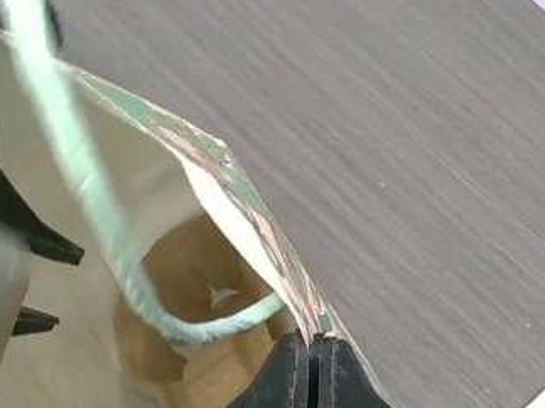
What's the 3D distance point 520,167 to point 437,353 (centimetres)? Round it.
Close to 18 centimeters.
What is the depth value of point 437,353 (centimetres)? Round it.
Roughly 46 centimeters from the viewpoint.
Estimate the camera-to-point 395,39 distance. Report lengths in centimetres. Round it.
I'd estimate 58 centimeters.
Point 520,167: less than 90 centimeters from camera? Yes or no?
yes
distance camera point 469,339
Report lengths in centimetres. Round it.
Roughly 46 centimeters.
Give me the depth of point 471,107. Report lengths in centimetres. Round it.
Roughly 56 centimeters from the viewpoint.
